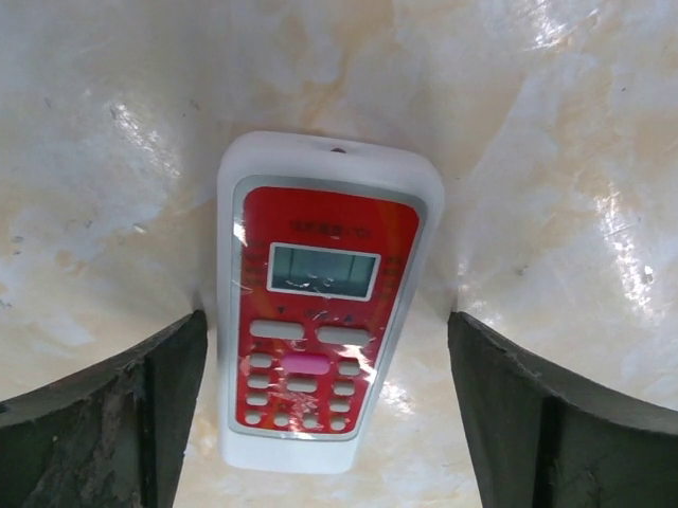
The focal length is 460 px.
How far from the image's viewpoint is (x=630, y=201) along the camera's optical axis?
127 mm

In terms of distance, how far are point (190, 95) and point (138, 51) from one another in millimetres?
14

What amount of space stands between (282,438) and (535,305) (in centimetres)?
9.8

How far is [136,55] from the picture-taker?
10.1 centimetres

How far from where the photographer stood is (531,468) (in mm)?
87

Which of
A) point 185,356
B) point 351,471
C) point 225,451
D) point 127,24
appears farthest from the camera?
point 351,471

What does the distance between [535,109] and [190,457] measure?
189 mm

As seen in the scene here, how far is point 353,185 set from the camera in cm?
10.5

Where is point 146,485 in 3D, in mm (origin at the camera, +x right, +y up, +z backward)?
(-42, -51, -100)

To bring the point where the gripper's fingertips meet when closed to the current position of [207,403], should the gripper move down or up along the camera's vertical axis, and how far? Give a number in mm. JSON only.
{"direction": "down", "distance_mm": 36}

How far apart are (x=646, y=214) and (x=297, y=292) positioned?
0.334 feet

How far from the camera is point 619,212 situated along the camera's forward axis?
5.09 inches

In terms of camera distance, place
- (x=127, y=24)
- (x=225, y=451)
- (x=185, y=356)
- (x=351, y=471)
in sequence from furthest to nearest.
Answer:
(x=351, y=471) > (x=225, y=451) > (x=185, y=356) > (x=127, y=24)

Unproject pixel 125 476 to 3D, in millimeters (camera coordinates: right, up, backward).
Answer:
(-42, -44, -90)

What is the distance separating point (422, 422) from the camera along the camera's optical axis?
7.39 inches

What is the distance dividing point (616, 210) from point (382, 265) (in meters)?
0.07

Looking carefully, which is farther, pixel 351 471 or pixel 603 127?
pixel 351 471

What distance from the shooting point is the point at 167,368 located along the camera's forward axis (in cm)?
11.2

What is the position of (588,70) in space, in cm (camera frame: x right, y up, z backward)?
(5.8, 4.3, -10.6)

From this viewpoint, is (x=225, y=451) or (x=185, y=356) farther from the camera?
(x=225, y=451)

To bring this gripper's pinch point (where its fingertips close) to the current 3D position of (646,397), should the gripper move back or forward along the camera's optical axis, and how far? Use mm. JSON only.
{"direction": "forward", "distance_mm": 33}

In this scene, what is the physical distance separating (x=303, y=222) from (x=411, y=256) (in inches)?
1.13

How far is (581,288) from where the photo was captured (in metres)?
0.15

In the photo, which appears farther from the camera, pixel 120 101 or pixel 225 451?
pixel 225 451

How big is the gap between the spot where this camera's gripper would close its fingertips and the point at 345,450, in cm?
5.4

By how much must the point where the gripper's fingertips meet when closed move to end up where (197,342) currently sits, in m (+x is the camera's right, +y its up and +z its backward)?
(-0.038, -0.005, 0.013)

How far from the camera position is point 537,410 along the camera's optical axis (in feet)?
0.28
